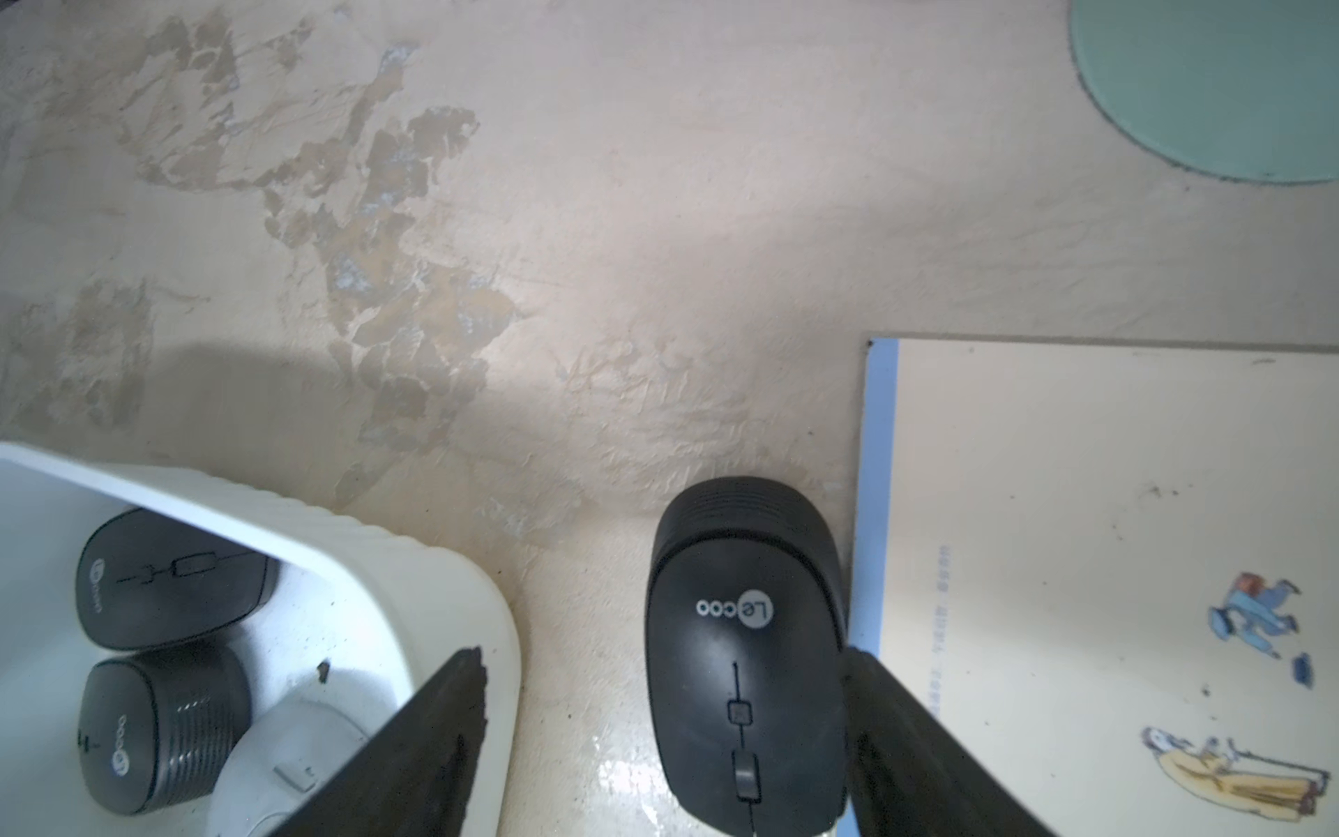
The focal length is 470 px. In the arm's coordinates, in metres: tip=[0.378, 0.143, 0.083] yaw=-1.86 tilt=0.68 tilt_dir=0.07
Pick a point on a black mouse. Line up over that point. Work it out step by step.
Black mouse: pixel (746, 652)
Where the gripper would land: (702, 633)
Offset right in the picture ≈ 0.012 m
Offset up in the picture ≈ -0.005 m
Picture right, in the arm's axes = (cos(yaw), sin(yaw)) = (cos(-1.86), sin(-1.86)) = (-0.285, -0.958)
Picture up, in the arm's axes = (-sin(yaw), cos(yaw)) = (0.958, -0.285)
Move = offset right × picture right + offset up × picture up = 0.012 × (-0.285, -0.958) + (-0.005) × (0.958, -0.285) = (-0.008, -0.010) m
Goal = tip + move = (0.378, 0.143) + (-0.008, -0.010) = (0.370, 0.133) m
Length of the move = √((-0.008)² + (-0.010)²) = 0.013 m
Lined up before moving (within 0.02 m)? 0.013 < 0.02, so yes
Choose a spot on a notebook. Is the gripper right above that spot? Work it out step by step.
Notebook: pixel (1086, 508)
Where the gripper would land: (702, 633)
Offset right in the picture ≈ 0.105 m
Offset up in the picture ≈ 0.032 m
Picture right, in the arm's axes = (cos(yaw), sin(yaw)) = (cos(-1.86), sin(-1.86)) = (-0.285, -0.958)
Picture up, in the arm's axes = (-sin(yaw), cos(yaw)) = (0.958, -0.285)
Move = offset right × picture right + offset up × picture up = 0.105 × (-0.285, -0.958) + 0.032 × (0.958, -0.285) = (0.001, -0.110) m
Goal = tip + move = (0.378, 0.143) + (0.001, -0.110) = (0.379, 0.033) m
Length of the move = √(0.001² + (-0.110)²) = 0.110 m
Lined up (within 0.02 m)? 0.110 ≥ 0.02, so no
